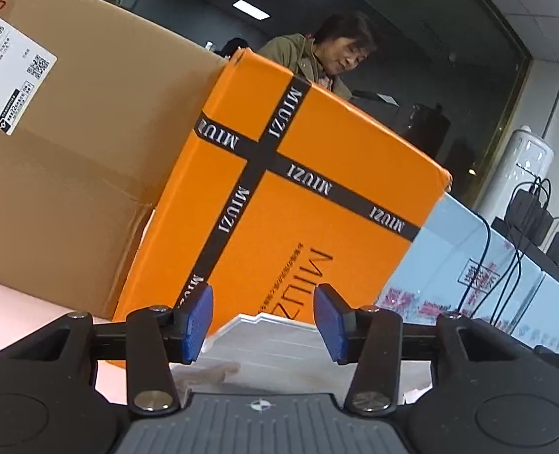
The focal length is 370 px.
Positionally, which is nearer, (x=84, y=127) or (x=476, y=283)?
(x=84, y=127)

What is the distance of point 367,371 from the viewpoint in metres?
0.073

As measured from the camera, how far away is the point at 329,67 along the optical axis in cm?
111.7

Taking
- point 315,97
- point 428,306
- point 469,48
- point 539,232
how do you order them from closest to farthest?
point 315,97 → point 428,306 → point 539,232 → point 469,48

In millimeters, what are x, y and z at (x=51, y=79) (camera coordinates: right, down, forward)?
(-182, -116, 240)

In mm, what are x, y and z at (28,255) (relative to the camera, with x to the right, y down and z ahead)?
(-237, 31, 293)

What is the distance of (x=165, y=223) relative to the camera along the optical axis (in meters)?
0.262

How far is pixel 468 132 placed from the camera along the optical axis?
2911mm

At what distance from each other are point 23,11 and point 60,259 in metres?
0.226

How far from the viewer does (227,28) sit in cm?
294.3

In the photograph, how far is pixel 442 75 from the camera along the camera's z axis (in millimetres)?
3281

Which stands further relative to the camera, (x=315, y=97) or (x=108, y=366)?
(x=108, y=366)

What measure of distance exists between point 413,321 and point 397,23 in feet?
11.717

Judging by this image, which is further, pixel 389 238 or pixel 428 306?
pixel 428 306

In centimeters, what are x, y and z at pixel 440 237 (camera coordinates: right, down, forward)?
(19.4, 1.5, 41.8)

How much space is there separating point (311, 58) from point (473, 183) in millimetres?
2268

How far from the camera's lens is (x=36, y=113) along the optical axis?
245 millimetres

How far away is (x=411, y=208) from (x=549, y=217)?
1.639 ft

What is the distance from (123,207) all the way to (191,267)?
88 millimetres

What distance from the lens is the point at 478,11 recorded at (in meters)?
2.315

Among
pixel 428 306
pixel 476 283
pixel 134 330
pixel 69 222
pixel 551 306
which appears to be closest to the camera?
pixel 134 330

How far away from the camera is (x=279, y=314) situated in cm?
31.5

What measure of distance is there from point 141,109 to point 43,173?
103 millimetres
